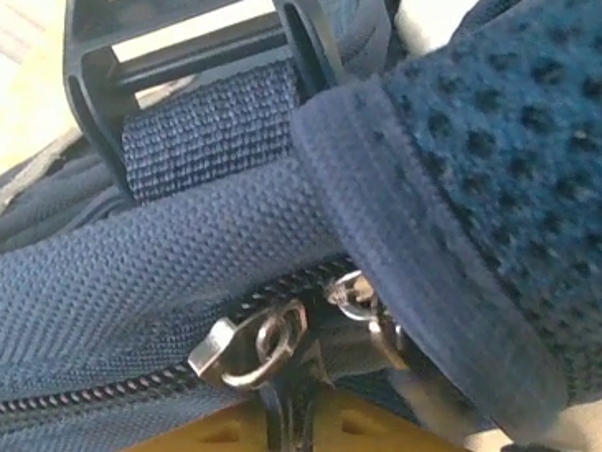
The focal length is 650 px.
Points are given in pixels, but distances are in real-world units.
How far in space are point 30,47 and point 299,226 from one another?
73.8 cm

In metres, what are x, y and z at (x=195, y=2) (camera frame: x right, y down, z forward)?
(-0.017, -0.036, 0.101)

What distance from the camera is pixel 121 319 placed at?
7.7 centimetres

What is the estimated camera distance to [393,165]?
67 millimetres

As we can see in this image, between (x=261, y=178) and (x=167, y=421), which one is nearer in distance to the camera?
(x=261, y=178)

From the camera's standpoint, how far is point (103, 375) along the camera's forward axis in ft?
0.28

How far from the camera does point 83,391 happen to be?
87mm

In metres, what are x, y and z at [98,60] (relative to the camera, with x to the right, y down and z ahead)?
(-0.031, -0.026, 0.099)

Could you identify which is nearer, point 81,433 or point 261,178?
point 261,178

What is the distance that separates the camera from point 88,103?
99 millimetres

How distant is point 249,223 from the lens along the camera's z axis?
0.234 feet

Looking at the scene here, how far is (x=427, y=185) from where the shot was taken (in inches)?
2.63

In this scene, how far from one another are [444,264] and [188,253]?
0.092ft

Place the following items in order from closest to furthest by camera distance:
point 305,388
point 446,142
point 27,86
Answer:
point 446,142 < point 305,388 < point 27,86

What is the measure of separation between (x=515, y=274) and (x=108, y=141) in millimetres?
63

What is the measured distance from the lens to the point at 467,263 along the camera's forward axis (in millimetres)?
69

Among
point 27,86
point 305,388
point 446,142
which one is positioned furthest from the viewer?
point 27,86

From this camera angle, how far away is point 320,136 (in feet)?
0.22

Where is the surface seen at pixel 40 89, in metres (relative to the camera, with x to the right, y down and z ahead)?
(-0.254, -0.133, 0.620)

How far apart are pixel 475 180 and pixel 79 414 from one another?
6.4 cm

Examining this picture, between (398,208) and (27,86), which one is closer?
(398,208)
